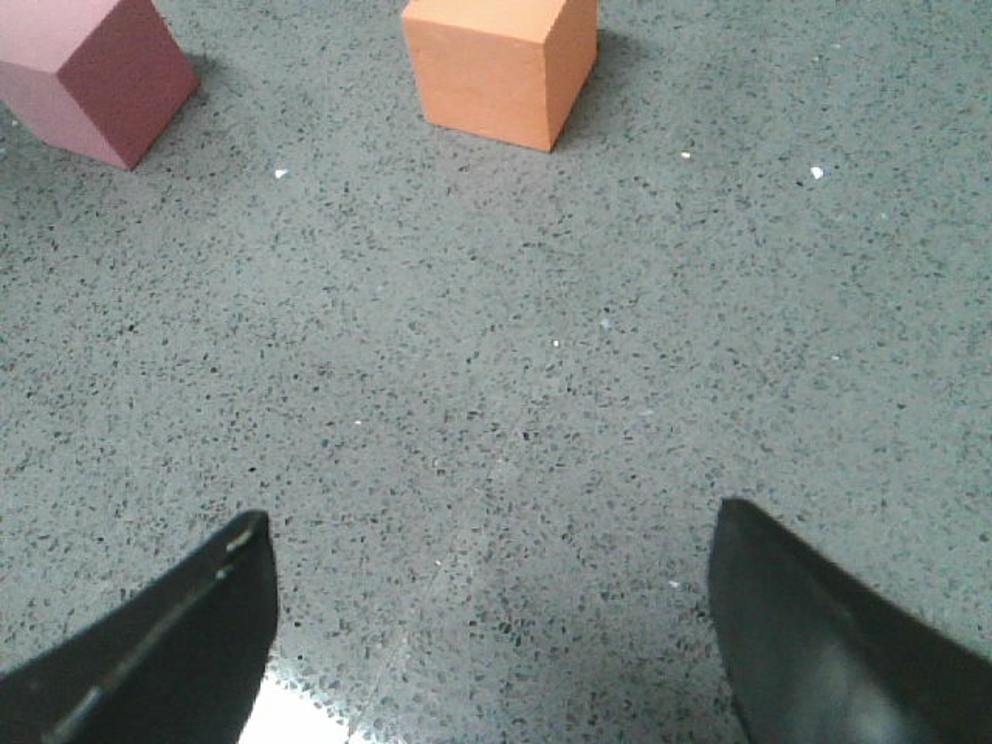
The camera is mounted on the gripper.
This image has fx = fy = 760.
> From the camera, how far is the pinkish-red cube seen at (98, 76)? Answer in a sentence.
That's 32.9cm.
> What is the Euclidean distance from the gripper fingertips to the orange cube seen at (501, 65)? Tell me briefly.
Looks like 24.0cm.
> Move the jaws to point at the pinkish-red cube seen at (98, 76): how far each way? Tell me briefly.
About 17.2cm left and 6.6cm up.
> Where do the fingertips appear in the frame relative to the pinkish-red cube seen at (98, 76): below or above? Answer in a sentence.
In the frame, the fingertips are below the pinkish-red cube seen at (98, 76).
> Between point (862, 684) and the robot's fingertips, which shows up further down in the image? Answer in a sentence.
In the image, point (862, 684) appears further down.
